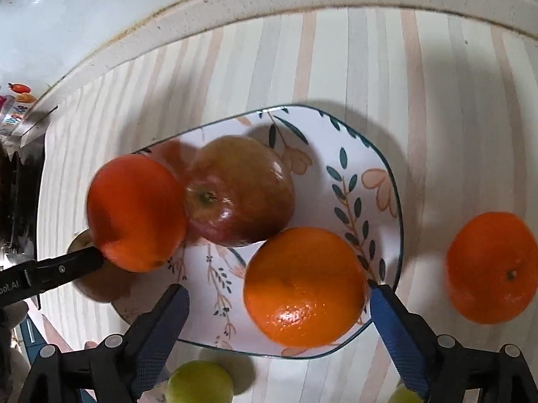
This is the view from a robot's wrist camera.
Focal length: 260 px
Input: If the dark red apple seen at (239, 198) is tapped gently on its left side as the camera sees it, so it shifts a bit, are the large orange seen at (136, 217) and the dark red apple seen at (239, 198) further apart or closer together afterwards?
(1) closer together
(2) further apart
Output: (2) further apart
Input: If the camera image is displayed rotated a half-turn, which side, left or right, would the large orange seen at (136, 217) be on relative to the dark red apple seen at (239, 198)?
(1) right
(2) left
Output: (1) right
